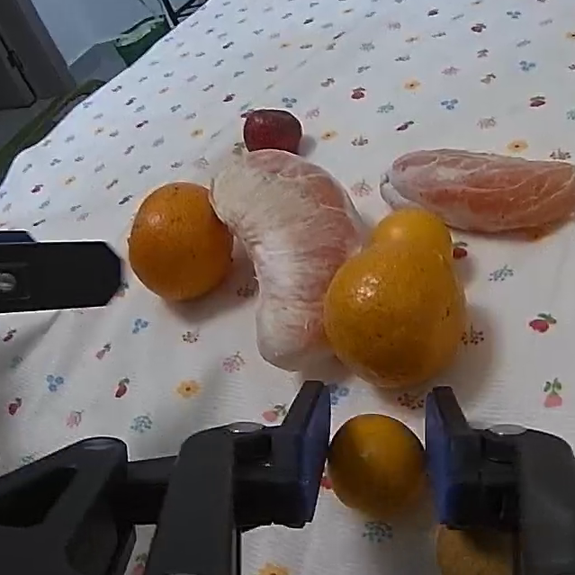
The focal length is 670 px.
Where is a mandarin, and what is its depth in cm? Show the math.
Pixel: (395, 316)
Opposite edges: (394, 243), (394, 386)
Apparent size = 386 - 243 = 143 px
Actual size ≈ 3.8 cm
Distance = focal length * actual size / apparent size = 670 * 3.8 / 143 = 17.8 cm
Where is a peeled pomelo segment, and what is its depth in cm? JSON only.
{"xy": [294, 257], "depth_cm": 20.8}
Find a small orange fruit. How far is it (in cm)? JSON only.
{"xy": [375, 462], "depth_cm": 12.3}
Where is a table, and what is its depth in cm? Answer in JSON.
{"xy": [542, 50], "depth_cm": 30.2}
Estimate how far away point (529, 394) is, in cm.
17.4
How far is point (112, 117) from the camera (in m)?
0.403
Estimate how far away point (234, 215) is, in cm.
22.7
